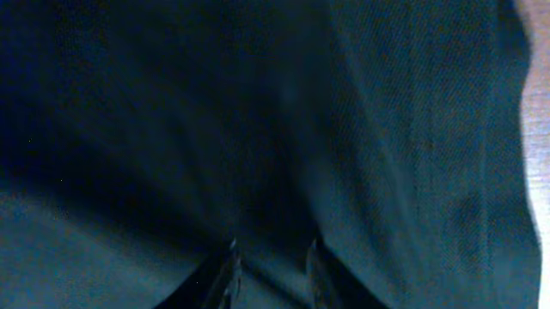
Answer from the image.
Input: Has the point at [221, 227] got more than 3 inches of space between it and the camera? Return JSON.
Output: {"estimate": true}
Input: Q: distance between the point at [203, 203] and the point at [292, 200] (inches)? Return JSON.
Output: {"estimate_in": 1.5}
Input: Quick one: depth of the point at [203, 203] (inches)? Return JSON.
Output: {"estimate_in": 4.6}
